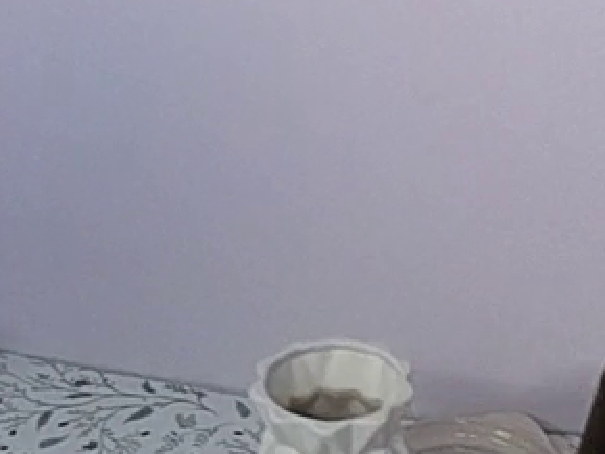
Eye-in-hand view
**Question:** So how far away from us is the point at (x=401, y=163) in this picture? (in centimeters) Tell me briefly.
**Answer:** Around 56.1 cm.

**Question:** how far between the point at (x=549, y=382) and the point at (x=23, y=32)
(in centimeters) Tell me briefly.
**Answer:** 57.5 cm

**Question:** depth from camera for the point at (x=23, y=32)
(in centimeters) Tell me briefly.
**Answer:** Approximately 61.7 cm.

